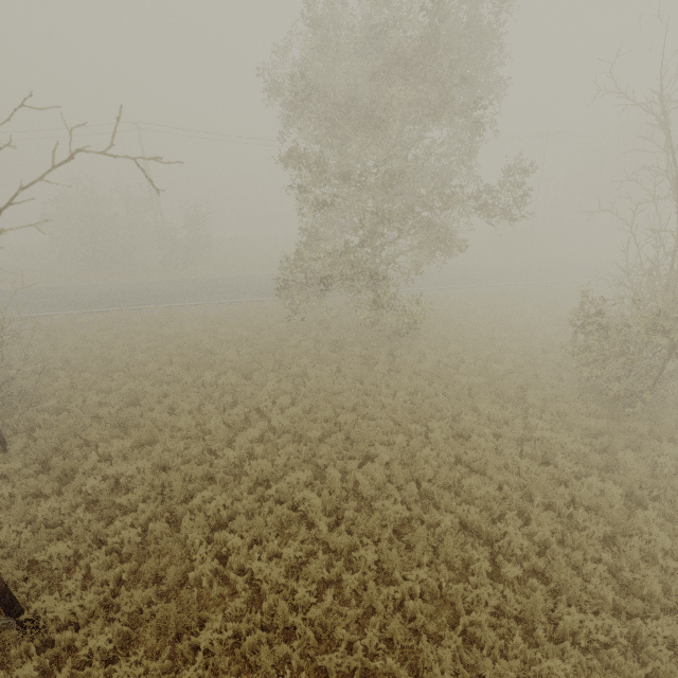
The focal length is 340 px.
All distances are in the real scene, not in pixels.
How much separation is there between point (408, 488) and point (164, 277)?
92.4 feet

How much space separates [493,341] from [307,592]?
43.8ft

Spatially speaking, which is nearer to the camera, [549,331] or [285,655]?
[285,655]

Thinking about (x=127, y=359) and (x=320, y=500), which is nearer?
(x=320, y=500)

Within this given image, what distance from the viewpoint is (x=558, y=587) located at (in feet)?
21.2

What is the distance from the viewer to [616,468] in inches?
368

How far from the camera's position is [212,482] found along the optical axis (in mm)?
8992

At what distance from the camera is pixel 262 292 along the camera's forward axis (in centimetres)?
2389

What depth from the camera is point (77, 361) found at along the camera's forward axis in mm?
14695

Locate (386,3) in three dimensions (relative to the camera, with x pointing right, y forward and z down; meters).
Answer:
(1.52, 10.93, -10.81)

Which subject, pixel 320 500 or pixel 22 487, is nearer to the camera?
pixel 320 500

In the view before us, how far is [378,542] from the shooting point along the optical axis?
711 centimetres

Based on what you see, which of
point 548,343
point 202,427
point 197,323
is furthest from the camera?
point 197,323

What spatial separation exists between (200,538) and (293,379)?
714 cm

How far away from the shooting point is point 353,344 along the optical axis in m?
16.2

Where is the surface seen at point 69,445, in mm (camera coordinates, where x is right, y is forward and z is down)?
(-7816, 9828, 3087)

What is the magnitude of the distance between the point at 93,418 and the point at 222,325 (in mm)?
7754

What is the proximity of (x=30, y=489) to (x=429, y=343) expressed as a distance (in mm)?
14751

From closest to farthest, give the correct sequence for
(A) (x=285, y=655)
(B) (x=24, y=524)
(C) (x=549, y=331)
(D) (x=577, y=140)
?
(A) (x=285, y=655), (B) (x=24, y=524), (C) (x=549, y=331), (D) (x=577, y=140)

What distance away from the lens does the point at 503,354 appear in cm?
1524

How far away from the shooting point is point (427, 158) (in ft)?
38.1
